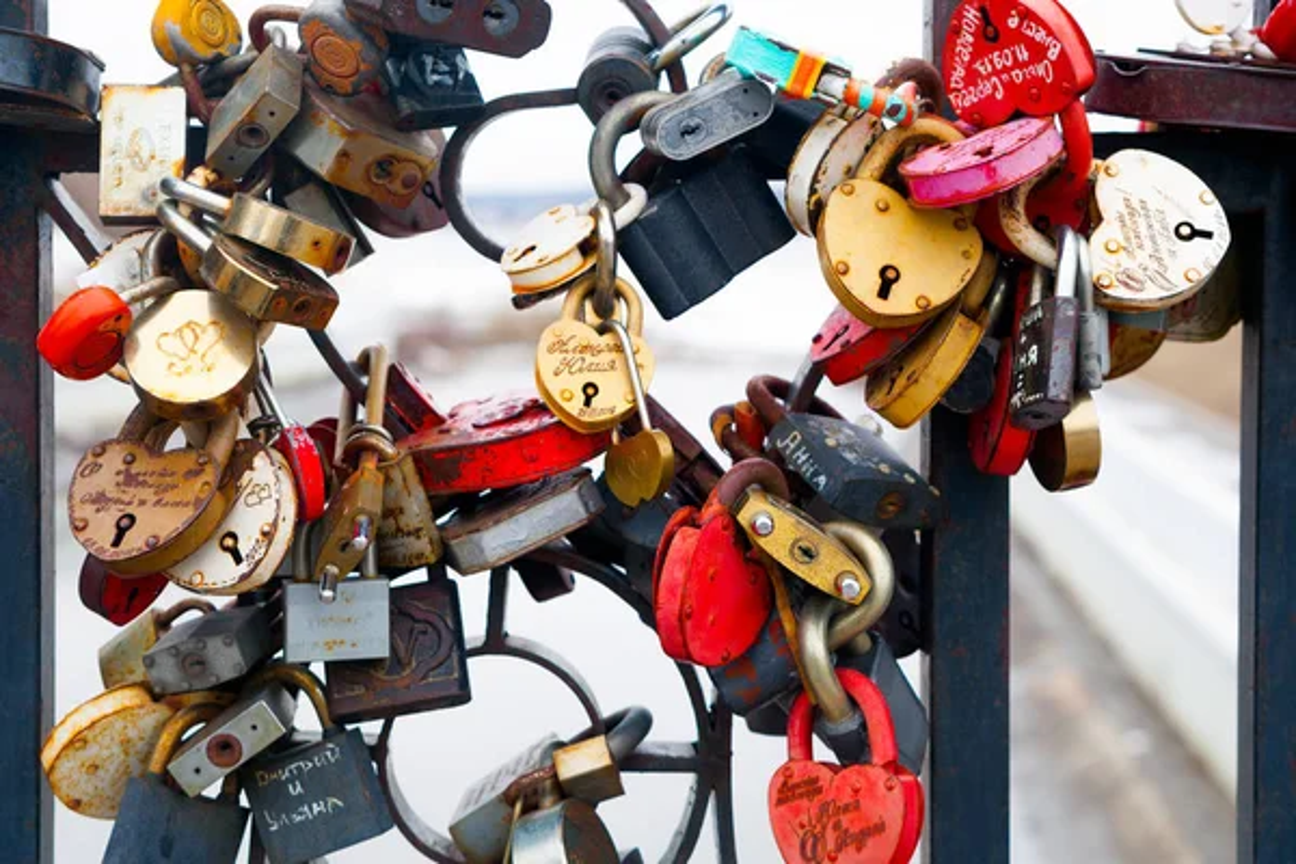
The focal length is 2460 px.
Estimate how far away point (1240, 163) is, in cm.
103.4
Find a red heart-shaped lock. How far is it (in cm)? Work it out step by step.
Pixel: (707, 588)
Opposite edges: (707, 502), (713, 664)
Size in the image = √((713 − 707)² + (664 − 502)²) = 162 px
Physical size ≈ 6.3 cm
Depth = focal length × physical size / size in the image = 2460 × 6.3 / 162 = 95.7 cm
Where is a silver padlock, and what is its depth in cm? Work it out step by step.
Pixel: (519, 521)
Opposite edges: (446, 551), (597, 489)
Size in the image = √((597 − 446)² + (551 − 489)²) = 163 px
Physical size ≈ 6.6 cm
Depth = focal length × physical size / size in the image = 2460 × 6.6 / 163 = 99.6 cm
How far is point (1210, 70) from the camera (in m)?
0.977
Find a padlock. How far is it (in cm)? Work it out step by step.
Pixel: (361, 478)
Opposite edges: (335, 579), (381, 344)
Size in the image = √((381 − 335)² + (579 − 344)²) = 239 px
Physical size ≈ 9.5 cm
Depth = focal length × physical size / size in the image = 2460 × 9.5 / 239 = 97.8 cm
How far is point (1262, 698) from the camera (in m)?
1.047
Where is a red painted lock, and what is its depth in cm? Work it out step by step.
Pixel: (994, 415)
Opposite edges: (992, 474), (1022, 268)
Size in the image = √((1022 − 992)² + (474 − 268)²) = 208 px
Physical size ≈ 8.3 cm
Depth = focal length × physical size / size in the image = 2460 × 8.3 / 208 = 98.2 cm
